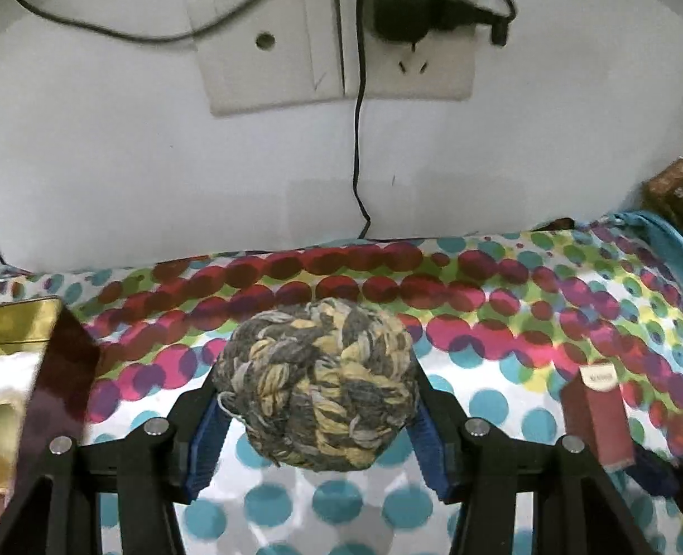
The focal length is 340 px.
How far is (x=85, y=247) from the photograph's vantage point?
25.5 centimetres

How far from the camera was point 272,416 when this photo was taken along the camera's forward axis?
7.8 centimetres

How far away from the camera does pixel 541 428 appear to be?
160 mm

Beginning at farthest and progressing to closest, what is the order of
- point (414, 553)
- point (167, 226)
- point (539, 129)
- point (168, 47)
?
point (167, 226) → point (539, 129) → point (168, 47) → point (414, 553)

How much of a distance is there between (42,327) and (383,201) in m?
0.286

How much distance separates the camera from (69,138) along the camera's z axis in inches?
7.13

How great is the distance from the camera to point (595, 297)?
22.2 centimetres

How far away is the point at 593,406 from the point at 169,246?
324 millimetres

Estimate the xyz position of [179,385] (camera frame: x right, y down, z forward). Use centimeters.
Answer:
(-10.0, 6.9, 19.0)

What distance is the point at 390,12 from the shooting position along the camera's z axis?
118mm

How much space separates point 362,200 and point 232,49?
5.66 inches

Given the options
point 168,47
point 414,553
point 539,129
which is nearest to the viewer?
point 414,553

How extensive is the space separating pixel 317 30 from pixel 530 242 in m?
0.238

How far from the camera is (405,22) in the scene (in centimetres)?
12.1

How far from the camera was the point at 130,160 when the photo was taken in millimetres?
206

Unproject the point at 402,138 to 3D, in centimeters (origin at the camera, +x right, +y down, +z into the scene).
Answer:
(4.3, -9.5, 22.0)

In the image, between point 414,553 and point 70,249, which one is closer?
point 414,553

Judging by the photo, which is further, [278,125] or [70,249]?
[70,249]

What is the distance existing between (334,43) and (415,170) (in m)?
0.110

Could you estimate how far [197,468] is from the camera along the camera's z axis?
6.5 centimetres

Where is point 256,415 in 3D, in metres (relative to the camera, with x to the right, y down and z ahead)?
(-0.021, 0.035, 0.080)

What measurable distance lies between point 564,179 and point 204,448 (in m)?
0.322

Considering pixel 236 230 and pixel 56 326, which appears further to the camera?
pixel 236 230
